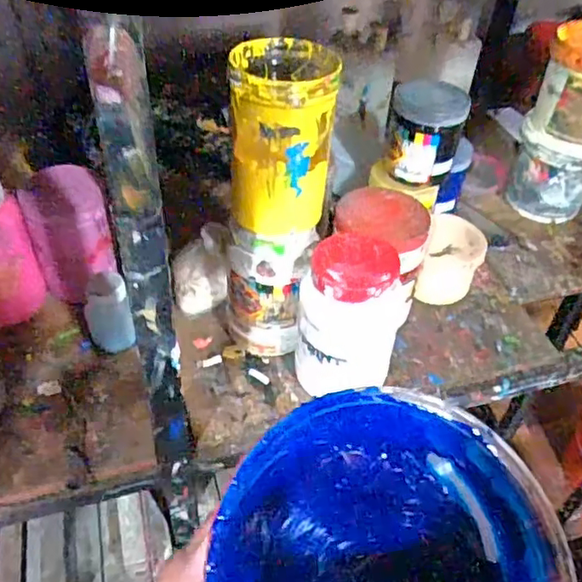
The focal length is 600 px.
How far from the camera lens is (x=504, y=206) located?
912mm

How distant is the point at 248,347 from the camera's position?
2.169 ft

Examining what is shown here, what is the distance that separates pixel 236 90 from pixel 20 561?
550 mm

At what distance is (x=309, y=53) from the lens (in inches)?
20.81

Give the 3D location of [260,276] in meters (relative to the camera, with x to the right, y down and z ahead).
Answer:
(-0.029, -0.014, 0.580)

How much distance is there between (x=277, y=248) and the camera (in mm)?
567

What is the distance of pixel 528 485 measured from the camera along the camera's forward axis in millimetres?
195

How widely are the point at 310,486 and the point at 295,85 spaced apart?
1.143 feet

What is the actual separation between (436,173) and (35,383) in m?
0.51

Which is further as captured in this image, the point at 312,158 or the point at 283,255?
the point at 283,255

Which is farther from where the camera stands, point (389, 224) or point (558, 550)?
point (389, 224)

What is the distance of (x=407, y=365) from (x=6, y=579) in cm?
49.2

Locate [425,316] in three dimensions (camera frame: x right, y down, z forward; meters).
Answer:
(0.162, 0.031, 0.717)

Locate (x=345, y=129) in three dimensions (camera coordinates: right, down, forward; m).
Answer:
(0.080, -0.234, 0.867)

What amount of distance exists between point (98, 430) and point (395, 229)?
1.170ft

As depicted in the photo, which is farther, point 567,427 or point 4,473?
point 567,427

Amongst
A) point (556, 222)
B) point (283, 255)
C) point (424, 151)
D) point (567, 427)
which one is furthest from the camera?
point (567, 427)

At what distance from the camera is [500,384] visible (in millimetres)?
671

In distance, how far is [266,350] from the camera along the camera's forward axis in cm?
65.4

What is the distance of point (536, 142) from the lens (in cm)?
80.4

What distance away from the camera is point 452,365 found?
0.67 meters

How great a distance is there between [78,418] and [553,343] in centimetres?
54.3

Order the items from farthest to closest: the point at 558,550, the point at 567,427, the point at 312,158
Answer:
the point at 567,427 → the point at 312,158 → the point at 558,550
